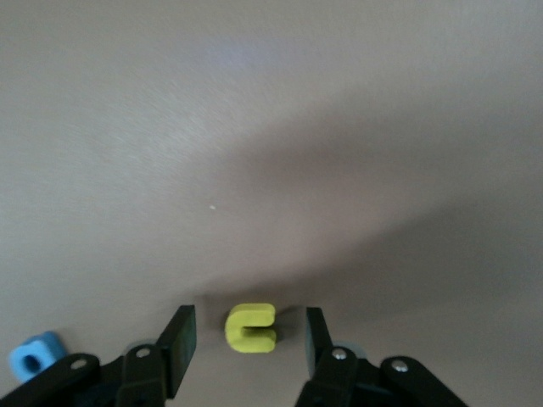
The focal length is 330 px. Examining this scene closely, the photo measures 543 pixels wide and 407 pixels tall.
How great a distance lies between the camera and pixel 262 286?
0.164 metres

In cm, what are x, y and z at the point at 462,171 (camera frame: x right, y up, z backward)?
(8.7, 1.5, -14.9)

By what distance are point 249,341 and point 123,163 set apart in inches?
4.15

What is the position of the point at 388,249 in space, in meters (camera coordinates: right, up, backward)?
(0.055, -0.022, -0.158)

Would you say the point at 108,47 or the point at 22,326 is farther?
the point at 22,326

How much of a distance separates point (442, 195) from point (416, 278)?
42 mm

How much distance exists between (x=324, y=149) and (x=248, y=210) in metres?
0.046

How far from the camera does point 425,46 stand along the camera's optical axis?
0.461 feet

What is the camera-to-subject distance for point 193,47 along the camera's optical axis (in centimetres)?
14.5

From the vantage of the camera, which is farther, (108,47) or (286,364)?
(286,364)

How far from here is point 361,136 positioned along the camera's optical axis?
5.85 inches

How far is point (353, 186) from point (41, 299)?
17.2cm

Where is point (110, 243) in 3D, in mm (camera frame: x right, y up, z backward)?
(-82, -20, -164)

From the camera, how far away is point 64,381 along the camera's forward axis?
0.324ft

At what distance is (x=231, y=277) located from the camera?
16.4 centimetres

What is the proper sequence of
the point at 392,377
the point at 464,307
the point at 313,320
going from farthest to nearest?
the point at 464,307
the point at 313,320
the point at 392,377

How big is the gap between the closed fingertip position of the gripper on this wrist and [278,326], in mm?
14

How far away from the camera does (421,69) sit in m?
0.142

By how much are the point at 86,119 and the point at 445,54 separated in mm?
165

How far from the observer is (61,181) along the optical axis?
160mm

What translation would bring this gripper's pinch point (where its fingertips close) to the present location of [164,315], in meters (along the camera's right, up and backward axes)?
(-0.046, 0.002, -0.006)

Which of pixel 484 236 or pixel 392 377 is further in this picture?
pixel 484 236

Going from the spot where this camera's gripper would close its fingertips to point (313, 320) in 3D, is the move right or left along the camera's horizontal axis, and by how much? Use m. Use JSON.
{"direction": "right", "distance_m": 0.028}

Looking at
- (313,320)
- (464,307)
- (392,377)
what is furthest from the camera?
(464,307)

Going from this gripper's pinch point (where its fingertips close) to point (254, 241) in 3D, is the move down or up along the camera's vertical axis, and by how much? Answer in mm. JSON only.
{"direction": "up", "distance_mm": 42}

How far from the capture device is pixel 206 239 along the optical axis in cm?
16.1

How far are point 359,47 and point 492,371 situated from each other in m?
0.174
